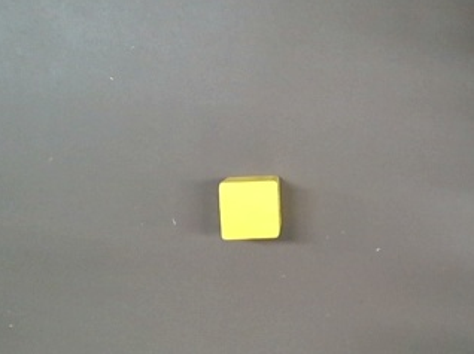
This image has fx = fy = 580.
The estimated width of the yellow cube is 5.0 centimetres.
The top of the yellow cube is 5.1 centimetres above the table.
